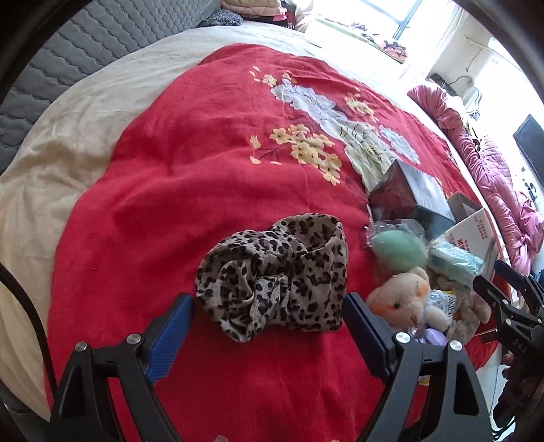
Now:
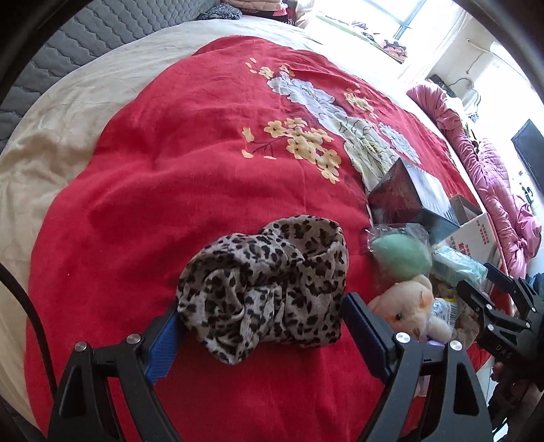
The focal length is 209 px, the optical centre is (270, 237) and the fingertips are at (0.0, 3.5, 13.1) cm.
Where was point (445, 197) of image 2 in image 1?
[441, 195]
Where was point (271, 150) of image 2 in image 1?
[277, 156]
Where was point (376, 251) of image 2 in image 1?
[374, 245]
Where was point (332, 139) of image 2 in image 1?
[333, 144]
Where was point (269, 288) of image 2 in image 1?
[276, 277]
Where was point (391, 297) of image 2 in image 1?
[389, 288]
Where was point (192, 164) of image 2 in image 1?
[204, 170]
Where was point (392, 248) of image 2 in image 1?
[389, 243]
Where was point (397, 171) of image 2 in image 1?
[394, 171]
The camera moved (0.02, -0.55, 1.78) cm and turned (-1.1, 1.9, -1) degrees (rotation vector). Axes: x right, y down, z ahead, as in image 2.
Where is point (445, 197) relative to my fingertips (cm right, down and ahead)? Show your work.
Same point in image 1: (441, 195)
Lens distortion: too large to triangulate
Depth ≈ 17.1 cm
Right of the camera ≈ 19.9 cm
Down from the camera ≈ -4.6 cm
Offset = (right, down, depth) - fingertips = (19.9, -4.6, 17.1) - (0.0, 3.5, 13.1) = (19.9, -8.1, 4.0) cm
If I closed now, would that point be between the fingertips? no
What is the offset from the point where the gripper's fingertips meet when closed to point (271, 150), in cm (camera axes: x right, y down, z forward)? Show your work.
Same point in image 1: (277, 156)
Lens distortion: small
With the camera's turn undone = (277, 156) rotated by (1.1, -1.9, 1) degrees = (272, 151)
Shift in x = 272 - 271 = 1 px, too small to triangulate
Depth ≈ 19.0 cm
Right of the camera ≈ 0.2 cm
Down from the camera ≈ -8.5 cm
Offset = (right, down, depth) - fingertips = (0.2, -8.5, 19.0) - (0.0, 3.5, 13.1) = (0.2, -12.0, 5.9) cm
If I closed now, would that point be between the fingertips? no
